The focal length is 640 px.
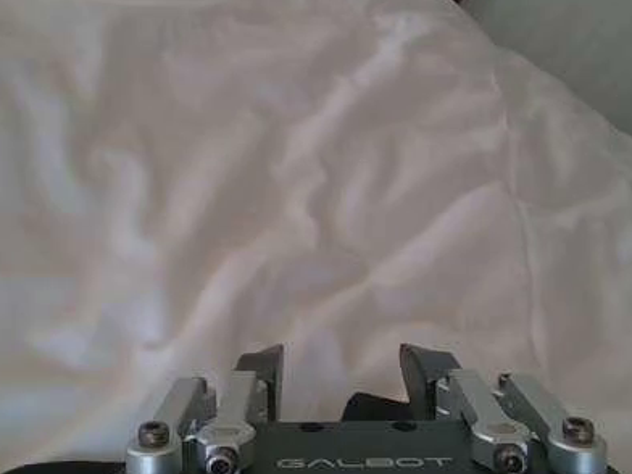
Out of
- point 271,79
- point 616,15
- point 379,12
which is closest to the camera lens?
point 271,79

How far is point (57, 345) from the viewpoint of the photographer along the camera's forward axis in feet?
0.767

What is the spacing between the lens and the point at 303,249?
0.360 metres

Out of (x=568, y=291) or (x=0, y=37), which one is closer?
(x=0, y=37)

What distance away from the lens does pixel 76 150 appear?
308 mm

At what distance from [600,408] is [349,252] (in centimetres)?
18.6

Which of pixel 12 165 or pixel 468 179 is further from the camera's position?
pixel 468 179

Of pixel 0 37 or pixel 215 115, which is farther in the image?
pixel 215 115

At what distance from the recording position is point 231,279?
0.985ft

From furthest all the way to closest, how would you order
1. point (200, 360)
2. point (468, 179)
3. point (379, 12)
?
point (379, 12) → point (468, 179) → point (200, 360)

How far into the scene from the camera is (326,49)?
0.639m

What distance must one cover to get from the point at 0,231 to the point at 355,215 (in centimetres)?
23.5

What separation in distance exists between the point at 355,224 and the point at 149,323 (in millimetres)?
193

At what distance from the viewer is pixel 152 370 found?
242mm

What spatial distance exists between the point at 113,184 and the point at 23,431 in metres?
0.139

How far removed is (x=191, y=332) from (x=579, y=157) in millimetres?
793

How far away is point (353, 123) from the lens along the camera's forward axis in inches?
20.90

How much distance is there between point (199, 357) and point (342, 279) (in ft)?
0.392

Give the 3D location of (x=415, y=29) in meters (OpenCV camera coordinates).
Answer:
(0.143, -0.300, 0.913)

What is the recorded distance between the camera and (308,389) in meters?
0.276

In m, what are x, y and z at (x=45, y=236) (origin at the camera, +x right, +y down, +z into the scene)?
(-0.114, 0.000, 0.266)

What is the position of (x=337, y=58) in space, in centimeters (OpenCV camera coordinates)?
(2.2, -18.0, 63.8)

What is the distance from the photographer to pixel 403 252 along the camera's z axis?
419mm
